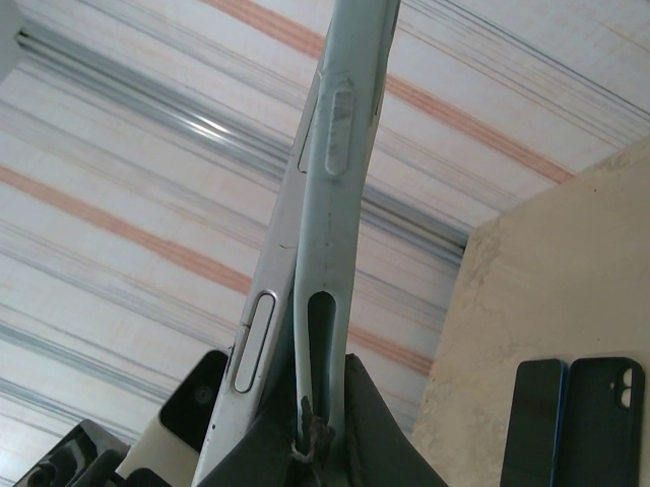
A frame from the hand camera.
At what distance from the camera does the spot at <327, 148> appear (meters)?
The depth is 0.070 meters.
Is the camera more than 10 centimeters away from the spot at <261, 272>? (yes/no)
No
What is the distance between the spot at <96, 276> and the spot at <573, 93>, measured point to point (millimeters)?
~750 millimeters
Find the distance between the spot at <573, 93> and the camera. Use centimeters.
Approximately 44.9 centimeters.
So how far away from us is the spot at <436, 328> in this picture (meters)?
Its depth is about 0.788 meters.
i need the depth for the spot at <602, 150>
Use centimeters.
Close to 50.1 centimeters.
